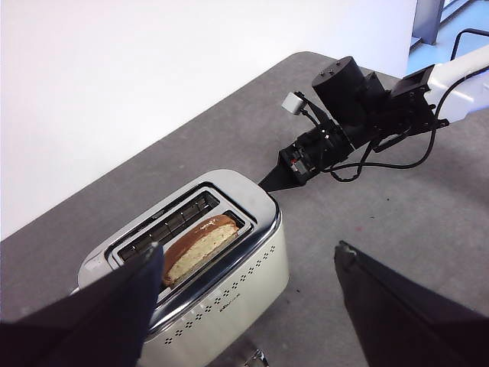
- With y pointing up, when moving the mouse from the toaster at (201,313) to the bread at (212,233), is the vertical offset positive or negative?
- positive
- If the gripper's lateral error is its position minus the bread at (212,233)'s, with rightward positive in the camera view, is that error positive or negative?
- positive
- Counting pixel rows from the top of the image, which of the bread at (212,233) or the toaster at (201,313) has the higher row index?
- the toaster
